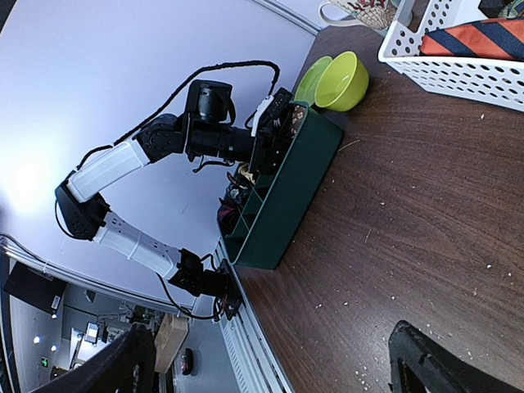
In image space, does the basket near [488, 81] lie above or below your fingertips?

Above.

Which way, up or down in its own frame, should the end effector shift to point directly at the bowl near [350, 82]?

Up.

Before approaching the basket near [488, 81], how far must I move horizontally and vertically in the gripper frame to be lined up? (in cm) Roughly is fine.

Right 19 cm, up 11 cm.

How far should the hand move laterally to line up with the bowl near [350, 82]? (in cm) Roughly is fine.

Right 12 cm.

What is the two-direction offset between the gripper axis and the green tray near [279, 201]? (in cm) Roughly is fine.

Right 2 cm, down 10 cm.

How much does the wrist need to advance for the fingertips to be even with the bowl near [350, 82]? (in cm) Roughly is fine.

36 cm.

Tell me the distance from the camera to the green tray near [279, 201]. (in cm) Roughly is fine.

45 cm.

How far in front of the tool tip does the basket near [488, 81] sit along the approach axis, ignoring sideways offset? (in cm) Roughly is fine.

14 cm.

